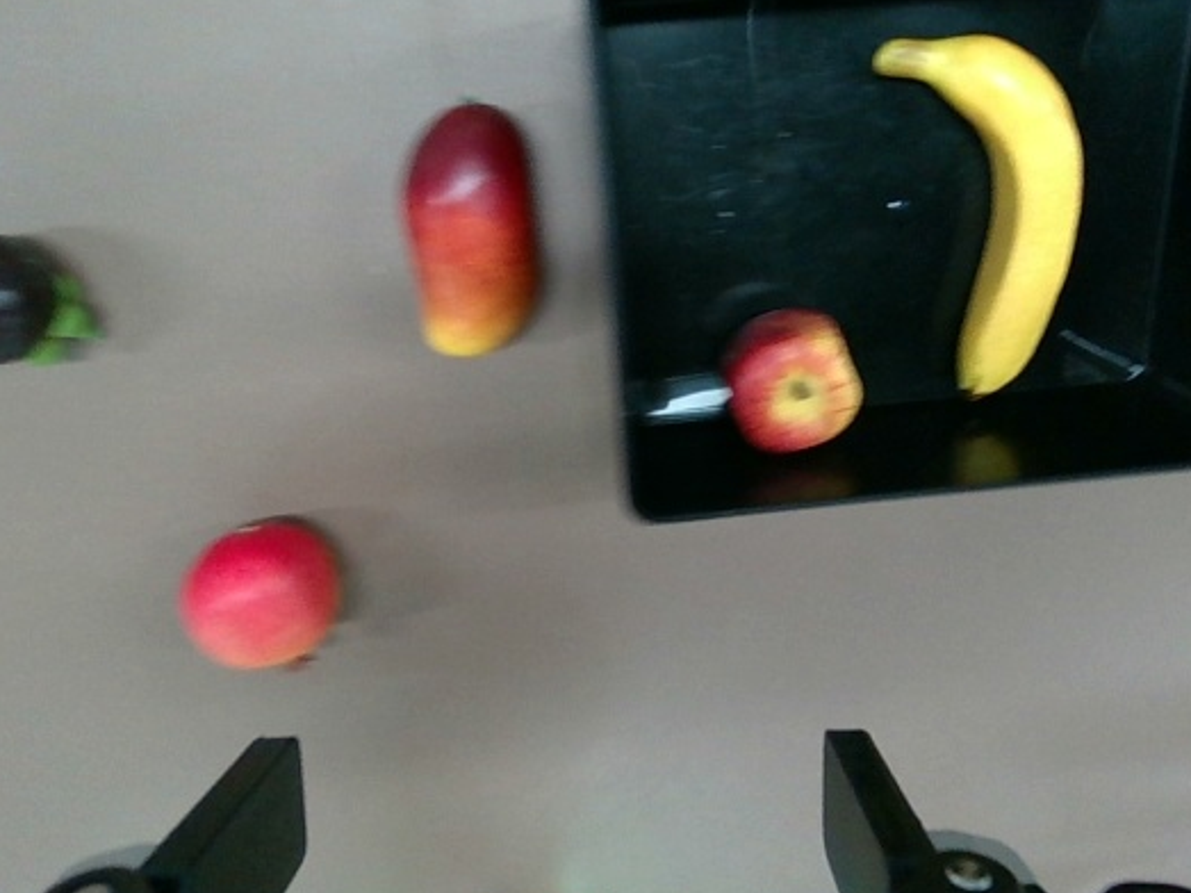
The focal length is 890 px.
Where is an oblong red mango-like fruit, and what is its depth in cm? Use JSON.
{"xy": [467, 187], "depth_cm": 39.6}
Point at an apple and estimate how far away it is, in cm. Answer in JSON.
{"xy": [791, 374], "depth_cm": 43.1}
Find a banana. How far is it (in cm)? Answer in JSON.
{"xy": [989, 78], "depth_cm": 41.7}
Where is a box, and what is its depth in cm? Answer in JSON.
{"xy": [782, 176], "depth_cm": 45.8}
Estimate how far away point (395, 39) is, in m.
0.422
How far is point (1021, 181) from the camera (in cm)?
43.3
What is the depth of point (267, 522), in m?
0.508
